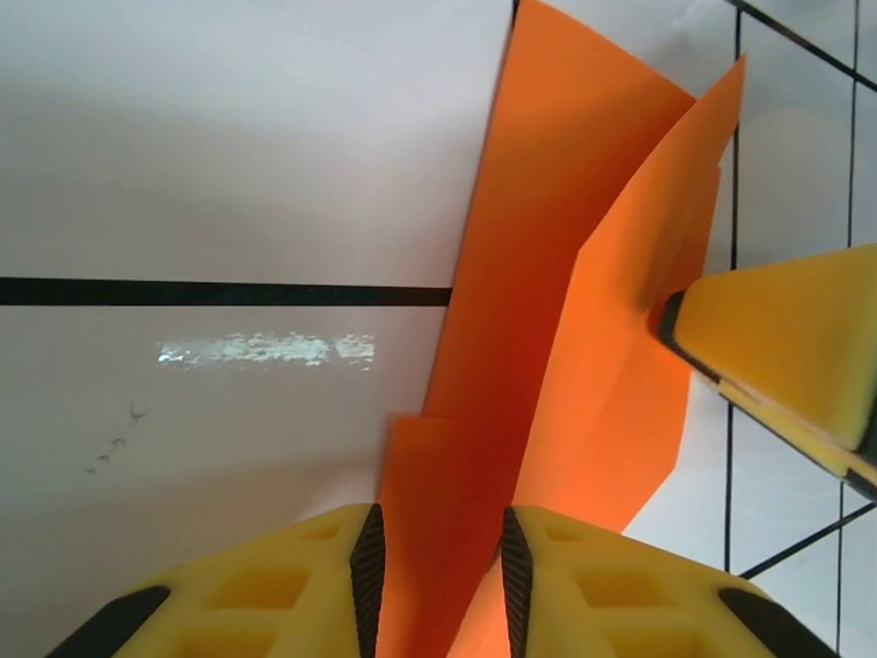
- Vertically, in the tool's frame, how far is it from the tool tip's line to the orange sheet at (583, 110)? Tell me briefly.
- 6.2 cm up relative to the gripper axis.
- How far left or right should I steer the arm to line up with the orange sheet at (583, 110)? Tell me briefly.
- Estimate: 3.5 cm right.
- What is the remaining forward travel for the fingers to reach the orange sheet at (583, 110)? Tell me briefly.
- Estimated 7.9 cm.
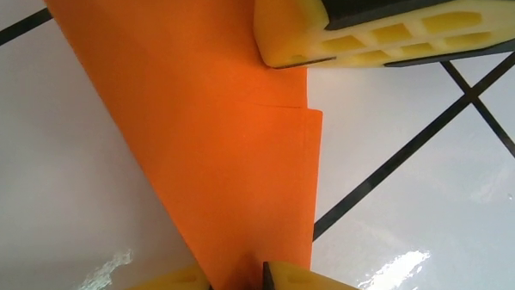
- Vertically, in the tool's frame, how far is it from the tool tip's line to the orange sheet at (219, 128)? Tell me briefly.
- 3.4 cm up relative to the gripper axis.
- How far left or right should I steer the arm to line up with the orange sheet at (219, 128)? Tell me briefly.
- Estimate: 0.7 cm left.
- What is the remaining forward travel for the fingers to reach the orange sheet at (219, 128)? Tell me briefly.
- Estimated 2.5 cm.
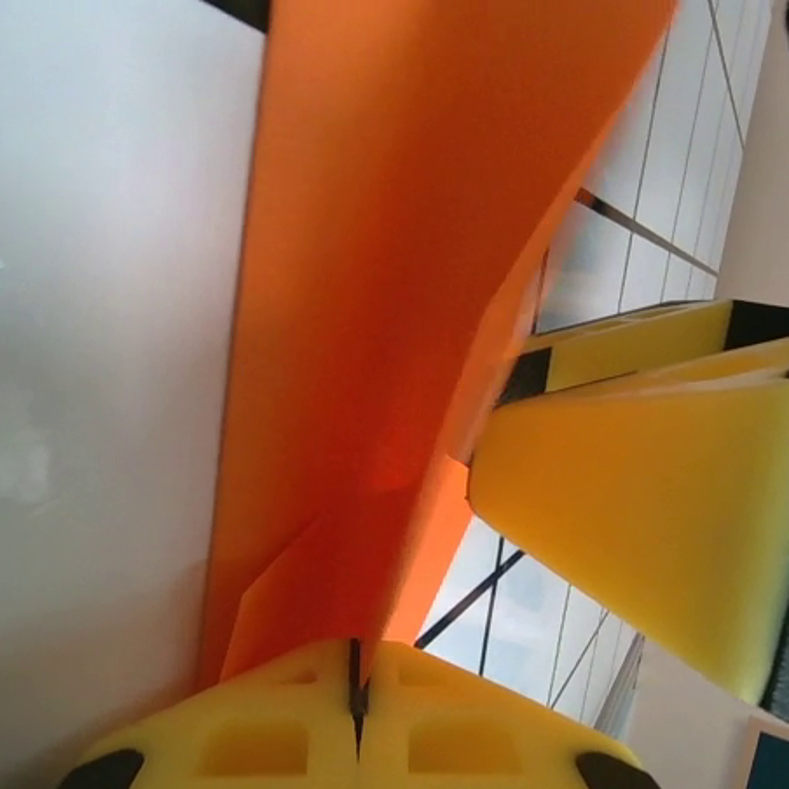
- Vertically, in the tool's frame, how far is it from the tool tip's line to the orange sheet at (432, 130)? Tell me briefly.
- 6.6 cm up relative to the gripper axis.
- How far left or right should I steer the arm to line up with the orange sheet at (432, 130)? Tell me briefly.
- Estimate: 0.9 cm right.
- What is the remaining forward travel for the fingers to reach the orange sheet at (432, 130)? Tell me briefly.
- Estimated 3.1 cm.
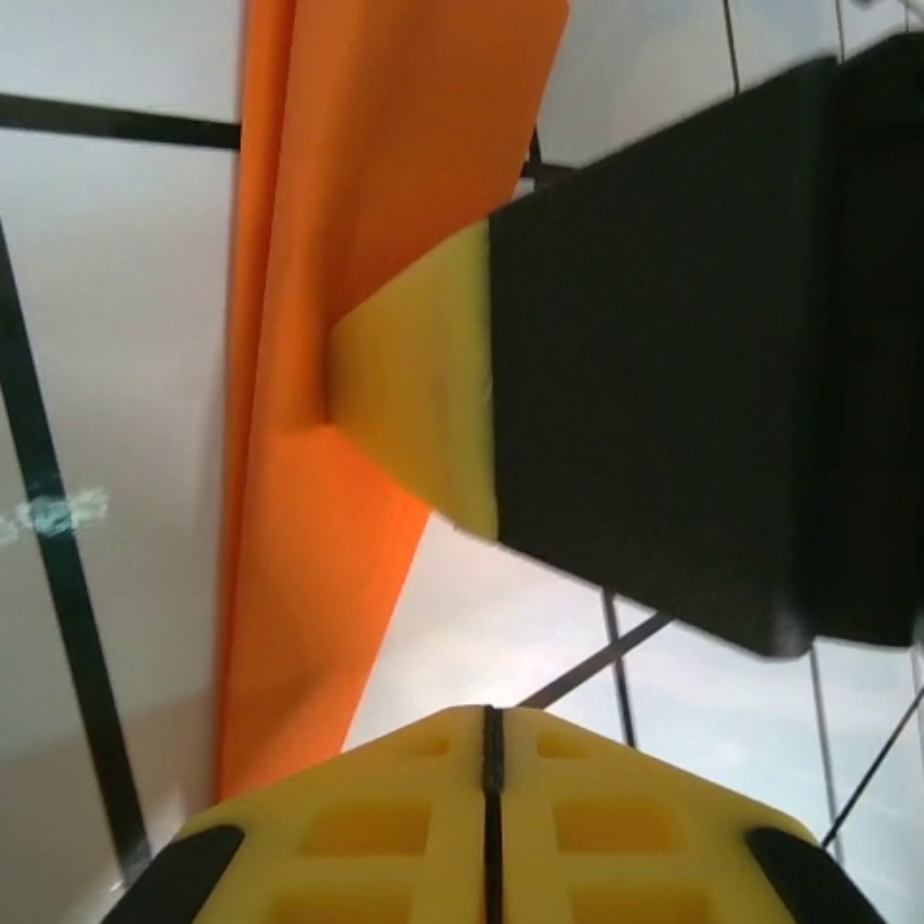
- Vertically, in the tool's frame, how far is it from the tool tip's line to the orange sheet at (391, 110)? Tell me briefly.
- 6.9 cm up relative to the gripper axis.
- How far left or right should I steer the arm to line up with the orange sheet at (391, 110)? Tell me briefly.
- Estimate: 1.7 cm left.
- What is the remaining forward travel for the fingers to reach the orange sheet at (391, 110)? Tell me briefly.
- Estimated 6.7 cm.
